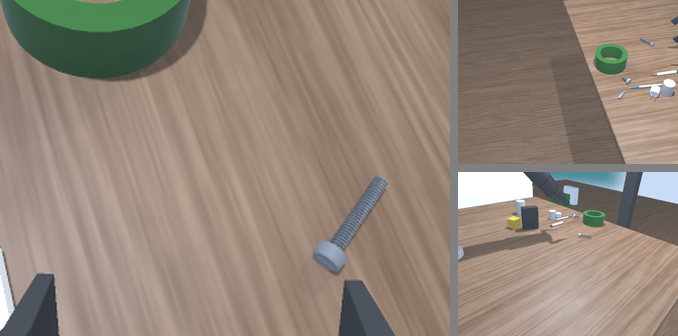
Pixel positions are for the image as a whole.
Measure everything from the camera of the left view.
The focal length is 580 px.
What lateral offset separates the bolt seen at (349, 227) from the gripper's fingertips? 3.0 inches to the right
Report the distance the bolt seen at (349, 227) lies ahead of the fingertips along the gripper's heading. 5.1 inches
